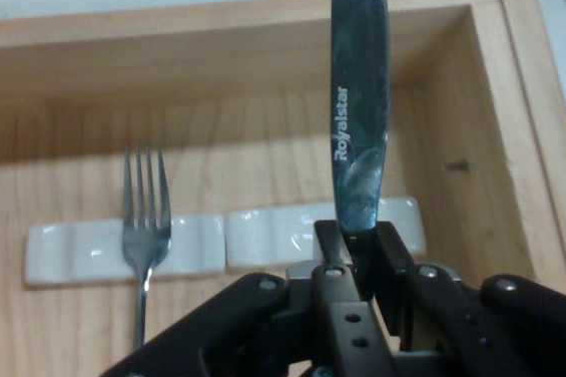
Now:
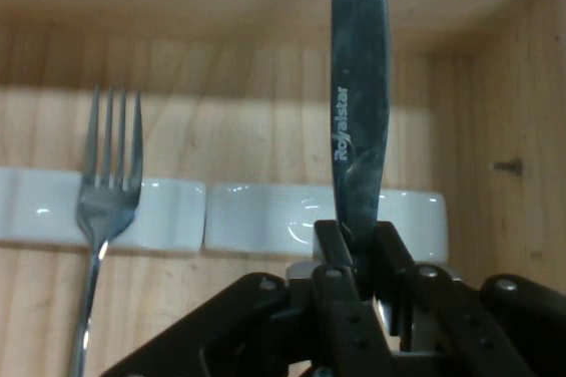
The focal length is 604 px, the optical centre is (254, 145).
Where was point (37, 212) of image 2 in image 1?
[91, 255]
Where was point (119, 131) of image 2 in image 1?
[148, 182]
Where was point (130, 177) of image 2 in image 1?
[161, 217]
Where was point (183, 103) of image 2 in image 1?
[196, 153]
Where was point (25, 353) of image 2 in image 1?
[95, 371]
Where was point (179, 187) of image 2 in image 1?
[201, 221]
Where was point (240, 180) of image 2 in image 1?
[250, 208]
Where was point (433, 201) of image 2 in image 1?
[409, 204]
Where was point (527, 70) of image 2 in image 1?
[460, 88]
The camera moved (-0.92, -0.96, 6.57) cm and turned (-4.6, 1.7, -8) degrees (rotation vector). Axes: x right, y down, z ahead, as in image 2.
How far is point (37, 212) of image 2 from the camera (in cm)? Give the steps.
Same point in image 1: (91, 255)
Lens distortion: small
With the camera's turn undone = (91, 255) rotated by (4.6, -1.7, 8) degrees = (63, 182)
Shift in y = 182 - 212 = -30 px
Pixels from centre = 182 - 145 = 37 px
Depth = (focal length * move down - pixels from centre * move ahead) / shift = (604 * (-0.96) - 37 * 6.57) / (-30) = (-579.84 - 243.09) / (-30) = -822.93 / (-30) = 27.4 cm
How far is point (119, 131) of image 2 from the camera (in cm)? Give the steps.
Same point in image 1: (148, 182)
Lens distortion: small
With the camera's turn undone = (148, 182) rotated by (4.6, -1.7, 8) degrees = (129, 117)
Shift in y = 117 - 131 = -14 px
Pixels from centre = 117 - 145 = -28 px
Depth = (focal length * move down - pixels from centre * move ahead) / shift = (604 * (-0.96) - (-28) * 6.57) / (-14) = (-579.84 - (-183.96)) / (-14) = -395.88 / (-14) = 28.3 cm
